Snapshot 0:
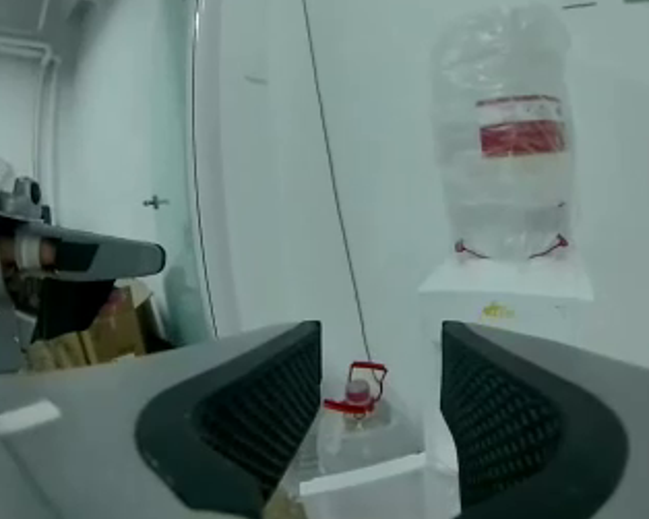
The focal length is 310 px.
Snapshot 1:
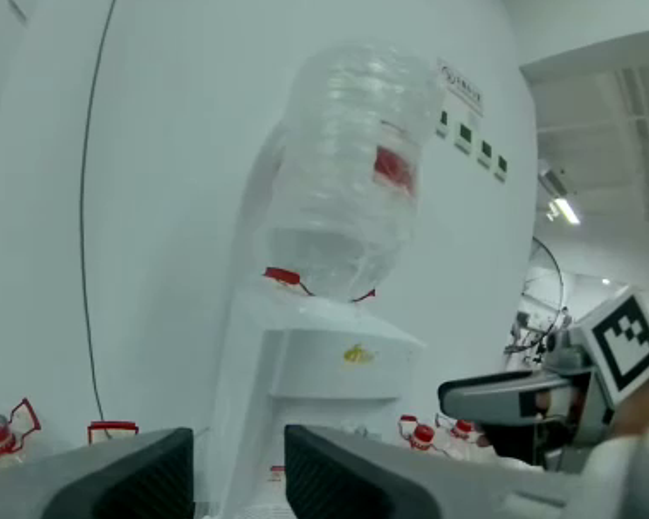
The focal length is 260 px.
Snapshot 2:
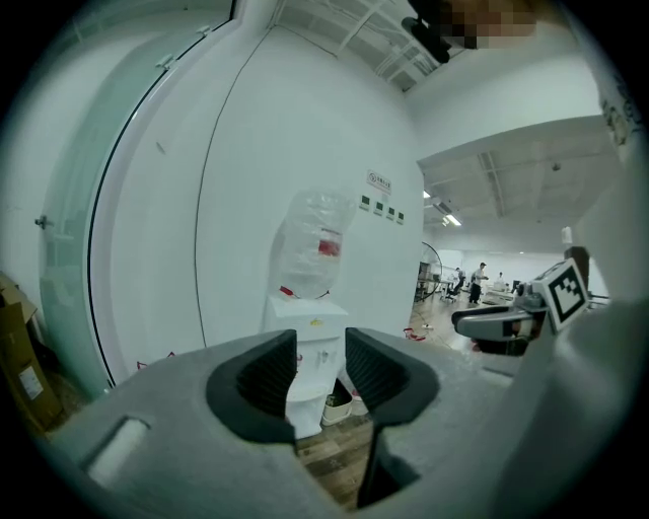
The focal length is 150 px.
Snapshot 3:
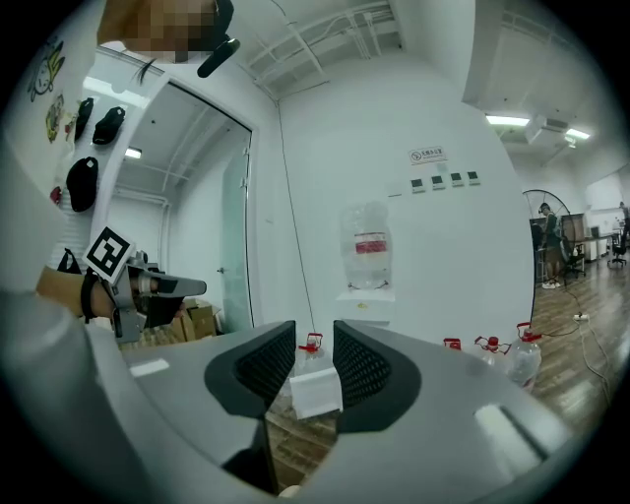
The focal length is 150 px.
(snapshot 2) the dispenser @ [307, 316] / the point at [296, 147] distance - 0.849 m
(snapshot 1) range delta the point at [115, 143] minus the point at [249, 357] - 0.068 m
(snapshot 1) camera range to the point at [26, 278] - 0.304 m
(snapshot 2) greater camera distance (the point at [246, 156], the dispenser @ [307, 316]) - the point at [246, 156]
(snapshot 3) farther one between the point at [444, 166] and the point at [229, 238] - the point at [229, 238]
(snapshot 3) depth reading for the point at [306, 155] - 1.182 m
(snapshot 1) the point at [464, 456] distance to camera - 0.767 m
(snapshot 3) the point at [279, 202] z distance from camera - 1.289 m
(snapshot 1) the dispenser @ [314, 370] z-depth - 0.332 m
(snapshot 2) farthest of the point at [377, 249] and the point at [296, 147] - the point at [377, 249]
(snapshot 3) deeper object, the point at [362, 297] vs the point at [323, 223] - the point at [323, 223]
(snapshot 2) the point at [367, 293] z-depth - 1.030 m
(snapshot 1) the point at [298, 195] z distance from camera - 0.397 m
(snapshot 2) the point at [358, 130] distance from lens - 0.924 m
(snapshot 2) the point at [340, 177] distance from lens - 0.874 m
